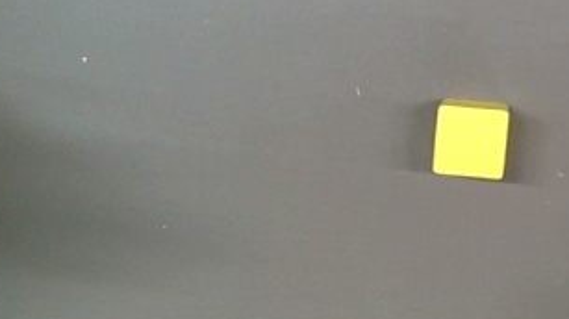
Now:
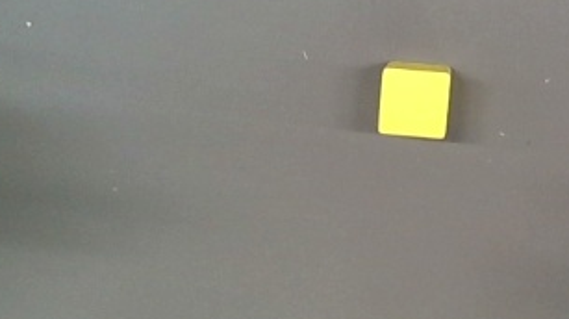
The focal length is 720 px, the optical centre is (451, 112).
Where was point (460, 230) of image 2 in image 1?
[516, 275]
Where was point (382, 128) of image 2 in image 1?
[437, 168]
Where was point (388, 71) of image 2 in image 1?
[444, 108]
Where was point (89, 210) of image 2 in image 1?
[138, 248]
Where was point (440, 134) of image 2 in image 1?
[497, 174]
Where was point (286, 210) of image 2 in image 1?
[336, 251]
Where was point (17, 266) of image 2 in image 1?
[64, 303]
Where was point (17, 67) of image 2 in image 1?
[71, 102]
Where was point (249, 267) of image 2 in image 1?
[297, 310]
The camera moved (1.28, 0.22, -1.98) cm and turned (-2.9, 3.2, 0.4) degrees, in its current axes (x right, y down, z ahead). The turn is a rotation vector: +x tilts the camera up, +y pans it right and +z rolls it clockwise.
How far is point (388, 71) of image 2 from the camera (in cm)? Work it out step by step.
Match in image 1: (444, 108)
Lens distortion: small
Corrected for the turn = (444, 108) rotated by (2.9, -3.2, -0.4) degrees = (404, 72)
Parallax in x = 404 − 388 = 16 px
Pixels from centre = 404 − 451 = -47 px
Depth = (focal length × move right − pixels from centre × move ahead) ÷ parallax = (720 × 1.28 − (-47) × (-1.98)) ÷ 16 = (921.6 − 93.06) ÷ 16 = 828.54 ÷ 16 = 51.8 cm
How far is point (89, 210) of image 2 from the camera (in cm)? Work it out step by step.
Match in image 1: (138, 248)
Lens distortion: small
Corrected for the turn = (138, 248) rotated by (2.9, -3.2, -0.4) degrees = (93, 216)
Parallax in y = 216 − 210 = 6 px, too small to triangulate
Depth ≈ 59.0 cm
